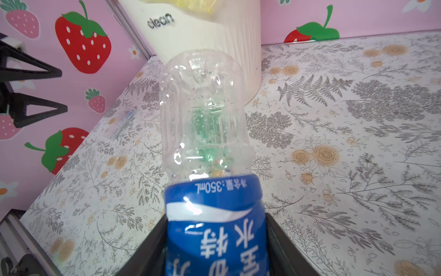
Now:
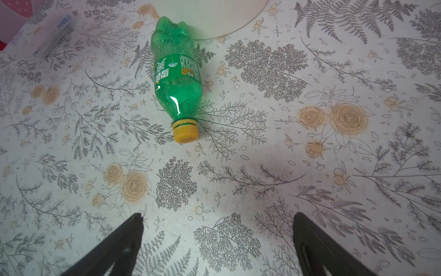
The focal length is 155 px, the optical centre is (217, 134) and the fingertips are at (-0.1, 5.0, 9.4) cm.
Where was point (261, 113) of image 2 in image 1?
[266, 158]
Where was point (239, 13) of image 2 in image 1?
[242, 96]
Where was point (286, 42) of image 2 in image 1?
[275, 111]
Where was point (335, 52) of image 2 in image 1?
[308, 113]
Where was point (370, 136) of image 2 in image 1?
[342, 164]
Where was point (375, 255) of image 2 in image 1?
[364, 250]
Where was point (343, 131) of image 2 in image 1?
[324, 163]
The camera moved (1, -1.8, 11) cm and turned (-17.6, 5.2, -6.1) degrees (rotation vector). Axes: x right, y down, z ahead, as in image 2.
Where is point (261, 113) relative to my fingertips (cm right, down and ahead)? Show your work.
In image 1: (266, 158)
Lens distortion: small, but non-square pixels can throw off triangulation
Estimated depth ≈ 21.0 cm
Right of the camera ≈ 5.9 cm
Down from the camera ≈ -2.7 cm
Offset = (right, down, depth) - fingertips = (5.9, -2.7, 21.0) - (-0.1, 5.0, 9.4) = (6.0, -7.7, 11.6) cm
Is that point where the fingertips would close? no
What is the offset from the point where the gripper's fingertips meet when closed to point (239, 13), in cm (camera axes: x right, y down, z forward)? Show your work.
In image 1: (242, 96)
Lens distortion: small, but non-square pixels can throw off triangulation
Estimated depth ≈ 23.3 cm
Right of the camera ≈ 3.2 cm
Down from the camera ≈ -17.1 cm
Offset = (right, down, depth) - fingertips = (3.2, -17.1, 23.3) - (-0.1, 5.0, 9.4) = (3.3, -22.1, 13.9) cm
Is that point where the fingertips would close? no
